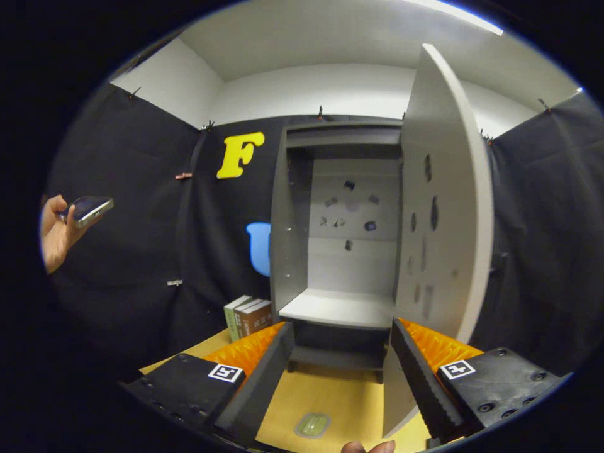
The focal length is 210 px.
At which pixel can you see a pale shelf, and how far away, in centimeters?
[339,309], 56.0 centimeters

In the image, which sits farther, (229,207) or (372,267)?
(229,207)

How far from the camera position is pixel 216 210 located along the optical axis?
1.066 m

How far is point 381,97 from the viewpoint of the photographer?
97.7 centimetres

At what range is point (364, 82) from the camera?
1.016 metres

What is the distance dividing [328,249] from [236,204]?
56.9cm

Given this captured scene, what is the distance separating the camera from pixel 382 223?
0.711 m

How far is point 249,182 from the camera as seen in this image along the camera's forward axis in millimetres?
1031

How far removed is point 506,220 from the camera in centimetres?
79.5

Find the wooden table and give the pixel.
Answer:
(326, 396)

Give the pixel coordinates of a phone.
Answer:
(87, 209)

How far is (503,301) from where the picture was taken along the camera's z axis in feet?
2.241

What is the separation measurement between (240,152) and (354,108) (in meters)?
0.716

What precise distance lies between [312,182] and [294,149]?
0.226m

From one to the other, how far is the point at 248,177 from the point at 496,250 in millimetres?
1549

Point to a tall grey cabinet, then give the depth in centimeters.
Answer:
[339, 233], 76.1 centimeters

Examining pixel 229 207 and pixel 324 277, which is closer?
pixel 324 277

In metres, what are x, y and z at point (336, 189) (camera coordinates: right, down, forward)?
(0.132, -0.168, 0.781)

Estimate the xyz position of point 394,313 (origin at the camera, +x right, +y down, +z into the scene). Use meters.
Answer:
(0.252, 0.287, 0.495)

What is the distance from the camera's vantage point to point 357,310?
0.543 meters
